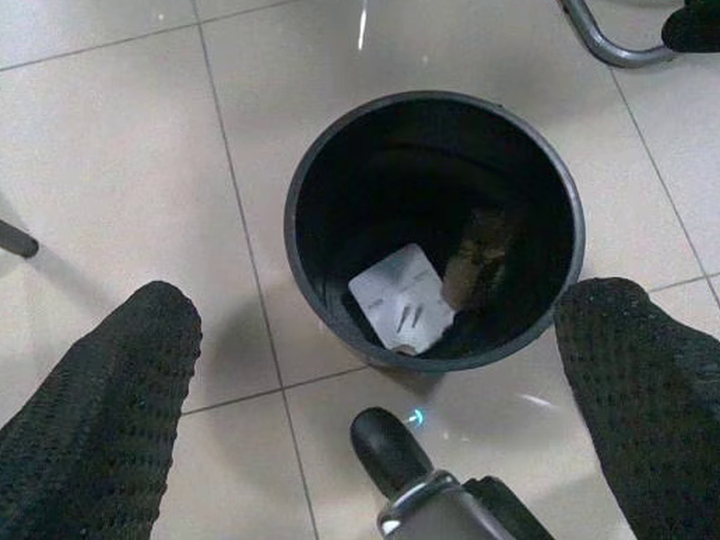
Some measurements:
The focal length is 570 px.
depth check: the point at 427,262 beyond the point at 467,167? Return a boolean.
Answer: true
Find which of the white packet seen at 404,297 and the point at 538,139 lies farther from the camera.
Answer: the white packet seen at 404,297
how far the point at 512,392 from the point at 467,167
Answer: about 27 centimeters
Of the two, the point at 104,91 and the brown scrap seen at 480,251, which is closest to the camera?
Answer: the brown scrap seen at 480,251
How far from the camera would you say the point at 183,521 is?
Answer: about 63 centimeters
